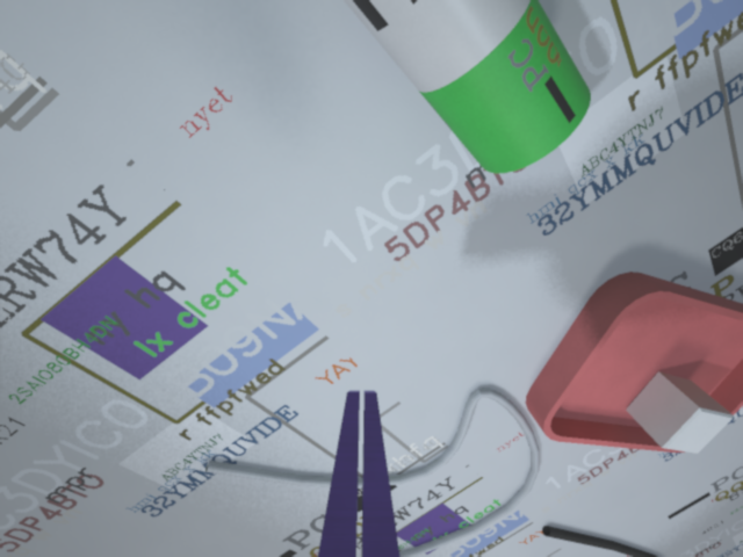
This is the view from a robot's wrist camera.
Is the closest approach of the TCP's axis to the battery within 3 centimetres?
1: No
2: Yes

1

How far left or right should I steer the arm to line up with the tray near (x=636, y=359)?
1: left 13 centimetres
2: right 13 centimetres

2

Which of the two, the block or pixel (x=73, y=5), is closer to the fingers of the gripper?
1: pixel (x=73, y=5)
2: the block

1

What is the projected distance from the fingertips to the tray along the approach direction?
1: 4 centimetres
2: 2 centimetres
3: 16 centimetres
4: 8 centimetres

4

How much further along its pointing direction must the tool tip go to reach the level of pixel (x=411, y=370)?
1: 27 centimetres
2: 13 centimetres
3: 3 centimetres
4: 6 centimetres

4

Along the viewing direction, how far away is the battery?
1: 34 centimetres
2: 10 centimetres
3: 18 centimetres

2

